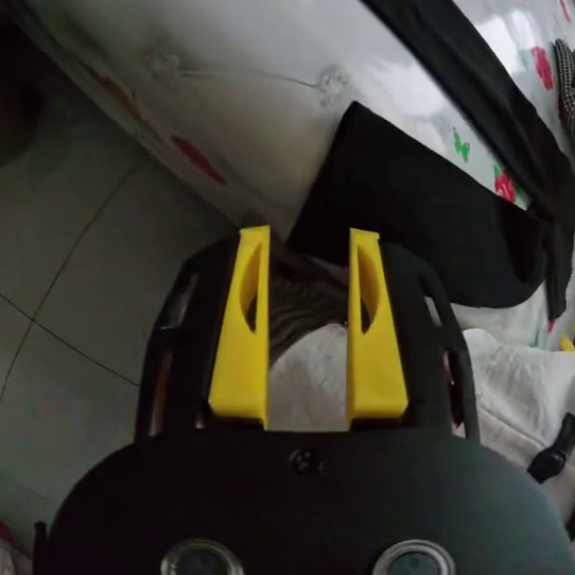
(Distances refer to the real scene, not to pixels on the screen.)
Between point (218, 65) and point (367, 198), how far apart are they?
157mm

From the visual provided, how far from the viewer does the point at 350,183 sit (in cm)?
22.1

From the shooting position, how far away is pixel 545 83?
41.4 centimetres

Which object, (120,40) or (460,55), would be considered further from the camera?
(460,55)

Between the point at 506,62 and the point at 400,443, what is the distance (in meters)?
0.599

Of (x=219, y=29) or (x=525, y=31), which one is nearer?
(x=219, y=29)

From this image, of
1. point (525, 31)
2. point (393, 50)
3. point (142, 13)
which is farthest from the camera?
point (525, 31)

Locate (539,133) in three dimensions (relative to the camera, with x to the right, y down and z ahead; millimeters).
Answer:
(479, -271, 382)

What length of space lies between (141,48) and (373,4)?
0.218 metres

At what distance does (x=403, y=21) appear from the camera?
8.21 inches

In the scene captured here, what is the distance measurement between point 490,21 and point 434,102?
0.296 meters

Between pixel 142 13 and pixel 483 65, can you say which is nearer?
pixel 142 13

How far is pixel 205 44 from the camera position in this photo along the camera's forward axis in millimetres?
159

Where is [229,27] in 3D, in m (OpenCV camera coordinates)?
(-0.045, -0.175, 0.152)

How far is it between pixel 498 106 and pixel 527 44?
1.094 ft

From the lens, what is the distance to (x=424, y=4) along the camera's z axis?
0.214 meters

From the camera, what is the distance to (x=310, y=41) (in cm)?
17.7

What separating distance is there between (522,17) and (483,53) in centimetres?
35.6

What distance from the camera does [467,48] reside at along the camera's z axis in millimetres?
261

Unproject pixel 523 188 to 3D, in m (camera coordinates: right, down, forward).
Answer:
(0.406, -0.154, 0.391)

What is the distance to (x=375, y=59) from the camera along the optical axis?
0.208 meters

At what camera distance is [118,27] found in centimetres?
15.0

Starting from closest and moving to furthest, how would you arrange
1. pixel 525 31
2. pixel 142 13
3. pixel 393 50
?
pixel 142 13, pixel 393 50, pixel 525 31
